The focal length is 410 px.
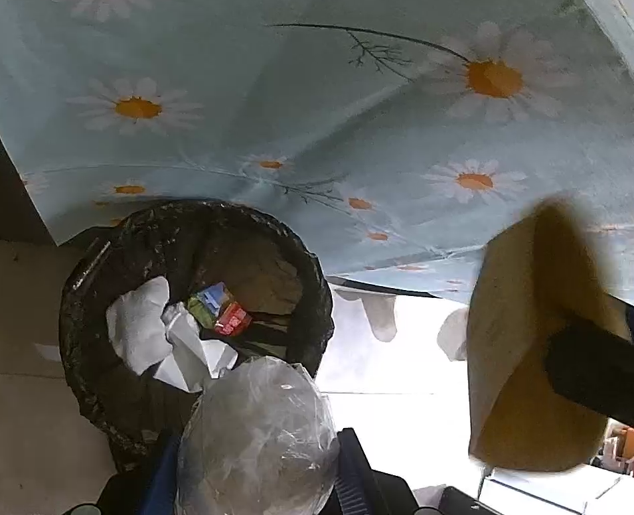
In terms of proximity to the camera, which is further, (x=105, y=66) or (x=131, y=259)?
(x=131, y=259)

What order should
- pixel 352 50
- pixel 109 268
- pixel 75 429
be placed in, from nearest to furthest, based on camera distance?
pixel 352 50
pixel 109 268
pixel 75 429

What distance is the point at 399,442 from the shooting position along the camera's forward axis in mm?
1142

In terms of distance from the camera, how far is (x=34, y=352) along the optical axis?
664 millimetres

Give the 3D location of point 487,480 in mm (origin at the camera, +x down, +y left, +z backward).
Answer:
(809, -691, -1312)

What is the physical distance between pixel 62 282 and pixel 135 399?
1.640 ft

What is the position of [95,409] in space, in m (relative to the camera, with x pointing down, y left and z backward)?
(0.119, 0.181, -0.283)

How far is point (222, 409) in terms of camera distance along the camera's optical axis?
95 mm

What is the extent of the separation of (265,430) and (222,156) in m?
0.196

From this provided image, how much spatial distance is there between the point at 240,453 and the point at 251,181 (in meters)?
0.239

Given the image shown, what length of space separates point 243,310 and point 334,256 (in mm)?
120

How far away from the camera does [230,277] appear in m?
0.448

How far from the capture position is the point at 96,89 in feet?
0.503

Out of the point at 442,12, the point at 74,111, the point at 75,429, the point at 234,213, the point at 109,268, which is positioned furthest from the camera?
the point at 75,429

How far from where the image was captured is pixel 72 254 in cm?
72.8

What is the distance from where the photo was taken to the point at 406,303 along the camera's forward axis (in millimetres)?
1165

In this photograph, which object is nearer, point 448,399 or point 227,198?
point 227,198

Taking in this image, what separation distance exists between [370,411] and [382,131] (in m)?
1.033

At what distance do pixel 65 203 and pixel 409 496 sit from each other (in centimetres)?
33.9

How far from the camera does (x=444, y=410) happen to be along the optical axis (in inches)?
48.52

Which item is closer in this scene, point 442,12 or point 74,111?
point 442,12

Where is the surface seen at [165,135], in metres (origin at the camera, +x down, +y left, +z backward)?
(-0.072, 0.082, -0.214)

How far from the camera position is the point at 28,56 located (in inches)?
4.53
